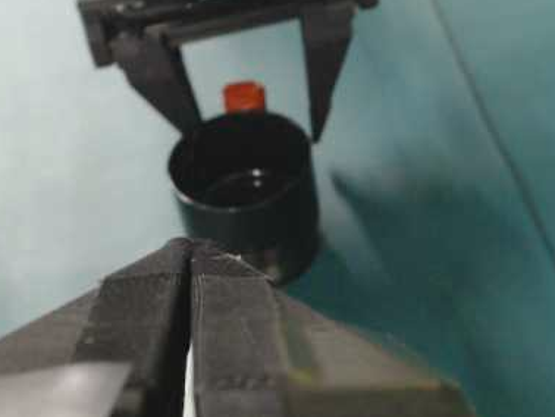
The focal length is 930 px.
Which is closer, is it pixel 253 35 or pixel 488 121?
pixel 488 121

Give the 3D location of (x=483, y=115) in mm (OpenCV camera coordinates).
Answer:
(120, -54, 543)

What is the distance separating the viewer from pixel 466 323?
43.5 cm

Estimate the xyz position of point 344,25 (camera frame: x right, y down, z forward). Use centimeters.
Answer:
(3.0, -8.4, 43.0)

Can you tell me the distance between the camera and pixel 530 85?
21.89 inches

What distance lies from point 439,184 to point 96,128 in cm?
22.5

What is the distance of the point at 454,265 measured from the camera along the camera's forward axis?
46.3 centimetres

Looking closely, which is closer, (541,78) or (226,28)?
(226,28)

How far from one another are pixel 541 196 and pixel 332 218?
0.110 meters

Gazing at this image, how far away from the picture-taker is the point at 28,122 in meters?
0.611

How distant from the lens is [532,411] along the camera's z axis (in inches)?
15.57

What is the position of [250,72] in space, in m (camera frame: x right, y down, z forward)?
(-0.018, -0.089, 0.610)

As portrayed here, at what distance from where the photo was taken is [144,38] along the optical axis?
0.427m

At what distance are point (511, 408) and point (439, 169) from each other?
0.527 feet

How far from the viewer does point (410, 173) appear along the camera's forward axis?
20.32 inches

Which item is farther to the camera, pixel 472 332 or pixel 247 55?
pixel 247 55

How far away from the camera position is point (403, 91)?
0.571 meters

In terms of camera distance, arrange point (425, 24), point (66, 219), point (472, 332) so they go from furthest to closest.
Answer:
point (425, 24) > point (66, 219) > point (472, 332)

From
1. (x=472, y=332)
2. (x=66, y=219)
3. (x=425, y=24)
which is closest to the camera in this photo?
(x=472, y=332)

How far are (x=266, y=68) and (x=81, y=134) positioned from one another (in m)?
0.128

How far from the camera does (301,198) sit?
1.385 ft

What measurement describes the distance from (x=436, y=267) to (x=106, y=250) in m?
0.181

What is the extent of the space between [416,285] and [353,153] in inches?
4.29
